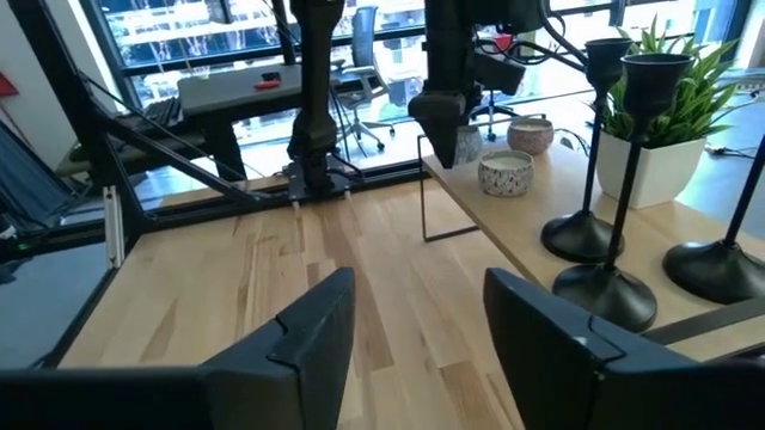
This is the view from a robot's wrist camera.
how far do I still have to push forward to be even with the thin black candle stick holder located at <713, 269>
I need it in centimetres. 15.6 cm
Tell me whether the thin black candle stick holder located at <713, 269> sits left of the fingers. no
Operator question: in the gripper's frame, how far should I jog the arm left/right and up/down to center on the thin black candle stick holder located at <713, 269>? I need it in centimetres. right by 22.7 cm and down by 8.0 cm
